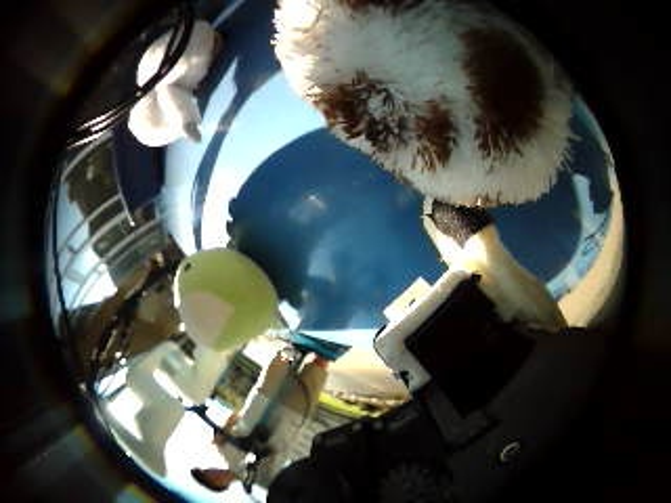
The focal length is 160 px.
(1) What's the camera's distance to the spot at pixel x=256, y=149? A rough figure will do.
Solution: approx. 10 cm
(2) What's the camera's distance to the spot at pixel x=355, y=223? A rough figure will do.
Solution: approx. 11 cm
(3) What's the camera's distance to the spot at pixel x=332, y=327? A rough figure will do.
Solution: approx. 21 cm
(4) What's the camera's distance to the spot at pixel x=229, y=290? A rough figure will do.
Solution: approx. 14 cm
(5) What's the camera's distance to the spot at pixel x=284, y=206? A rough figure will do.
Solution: approx. 13 cm
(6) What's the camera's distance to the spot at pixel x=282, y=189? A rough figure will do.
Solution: approx. 12 cm
